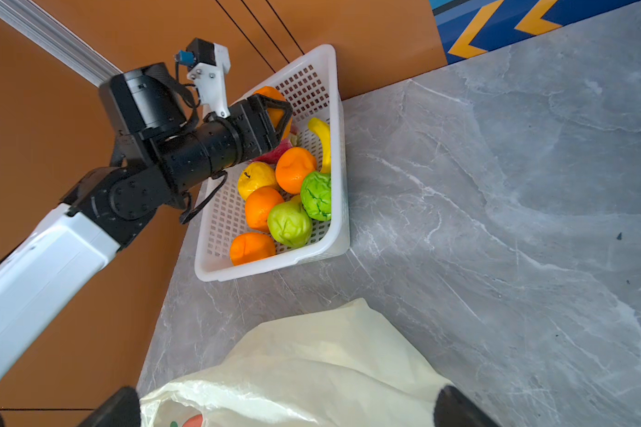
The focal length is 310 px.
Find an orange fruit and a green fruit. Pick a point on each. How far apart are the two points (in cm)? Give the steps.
Orange fruit: pixel (264, 197), depth ~ 52.1 cm
Green fruit: pixel (316, 192), depth ~ 45.1 cm
Offset across the image ~ 8.1 cm
Depth offset = 52.1 - 45.1 = 7.0 cm
Total distance = sqrt(offset across the image**2 + depth offset**2) = sqrt(8.1**2 + 7.0**2) = 10.7 cm
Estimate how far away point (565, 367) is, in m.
0.279
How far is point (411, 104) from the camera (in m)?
0.495
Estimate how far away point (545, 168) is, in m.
0.347
